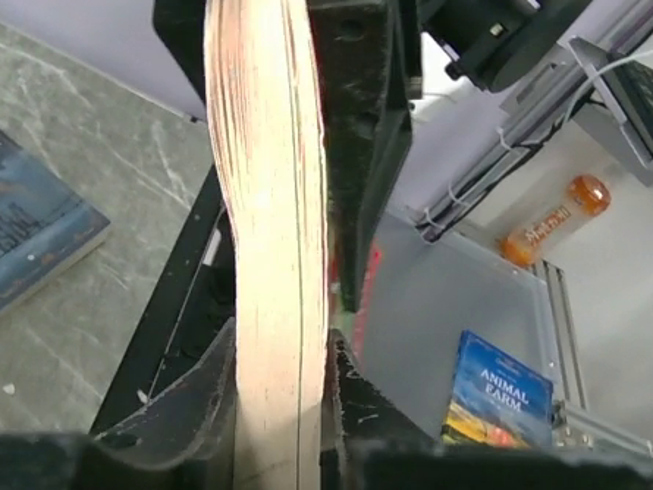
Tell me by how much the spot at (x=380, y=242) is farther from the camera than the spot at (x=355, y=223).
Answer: Approximately 61.1 cm
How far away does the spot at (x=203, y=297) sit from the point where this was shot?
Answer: Approximately 60.9 cm
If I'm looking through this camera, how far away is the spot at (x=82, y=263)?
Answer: Approximately 56.5 cm
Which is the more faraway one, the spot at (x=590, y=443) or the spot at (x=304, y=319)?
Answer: The spot at (x=590, y=443)
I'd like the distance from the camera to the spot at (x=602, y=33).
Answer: Approximately 64.5 cm
